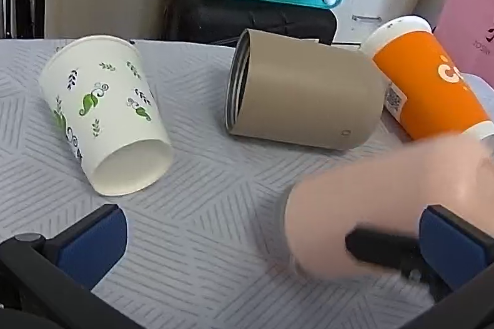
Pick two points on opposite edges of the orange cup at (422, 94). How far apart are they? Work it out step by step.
Physical span ~ 7.0 cm
Endpoints: (391, 116), (459, 71)
Span in the image = sqrt((459 - 391)**2 + (116 - 71)**2) = 82 px
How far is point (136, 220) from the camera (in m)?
0.254
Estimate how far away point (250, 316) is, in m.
0.225
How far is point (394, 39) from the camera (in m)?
0.392
